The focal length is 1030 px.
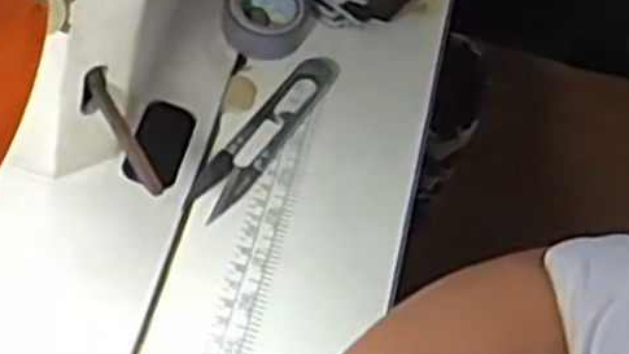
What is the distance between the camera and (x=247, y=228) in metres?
0.520

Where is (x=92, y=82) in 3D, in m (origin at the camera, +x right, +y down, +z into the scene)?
(-0.099, -0.042, 0.454)

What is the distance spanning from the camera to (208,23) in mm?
592

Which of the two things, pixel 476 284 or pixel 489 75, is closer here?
pixel 476 284

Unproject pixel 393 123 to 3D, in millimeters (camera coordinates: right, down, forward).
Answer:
(44, -29, 572)

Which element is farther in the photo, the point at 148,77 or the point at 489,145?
the point at 489,145

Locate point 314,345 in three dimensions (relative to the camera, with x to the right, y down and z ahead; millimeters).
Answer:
(0, 79, 488)

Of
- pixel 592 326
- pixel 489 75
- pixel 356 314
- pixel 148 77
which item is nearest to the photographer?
pixel 592 326

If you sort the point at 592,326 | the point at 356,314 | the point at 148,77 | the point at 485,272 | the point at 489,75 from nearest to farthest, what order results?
the point at 592,326 → the point at 485,272 → the point at 356,314 → the point at 148,77 → the point at 489,75

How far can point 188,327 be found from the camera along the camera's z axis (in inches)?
19.07

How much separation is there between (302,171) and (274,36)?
82 mm

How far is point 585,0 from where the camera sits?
3.385ft

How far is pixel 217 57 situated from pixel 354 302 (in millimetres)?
166

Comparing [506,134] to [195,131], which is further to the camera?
[506,134]

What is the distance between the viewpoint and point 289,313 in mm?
499

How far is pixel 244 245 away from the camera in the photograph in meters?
0.515

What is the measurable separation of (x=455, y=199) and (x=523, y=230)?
5.6 centimetres

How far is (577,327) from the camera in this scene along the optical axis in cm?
40.1

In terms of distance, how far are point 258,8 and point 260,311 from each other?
19.4cm

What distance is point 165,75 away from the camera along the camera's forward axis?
0.559 metres

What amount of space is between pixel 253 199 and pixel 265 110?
0.186 feet

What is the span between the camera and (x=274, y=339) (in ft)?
1.606

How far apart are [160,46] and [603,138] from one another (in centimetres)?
36.8
